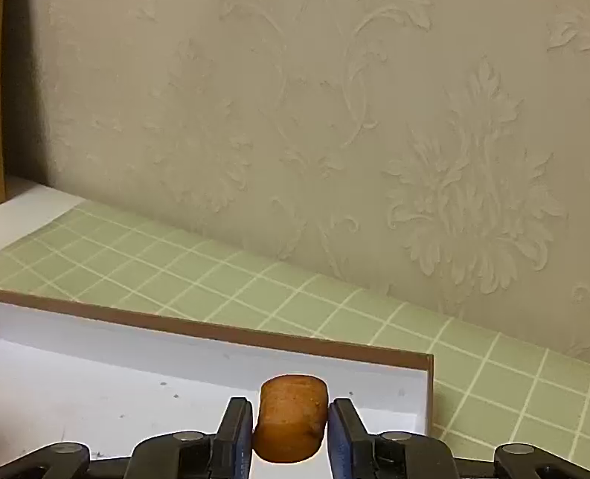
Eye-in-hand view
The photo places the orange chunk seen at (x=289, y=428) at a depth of 5.1 inches.
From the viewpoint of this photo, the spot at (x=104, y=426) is 11.9 inches away.
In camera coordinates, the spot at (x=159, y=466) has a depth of 3.2 inches.
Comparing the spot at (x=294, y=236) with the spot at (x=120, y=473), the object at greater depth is the spot at (x=294, y=236).
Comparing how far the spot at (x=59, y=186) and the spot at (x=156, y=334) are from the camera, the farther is the spot at (x=59, y=186).
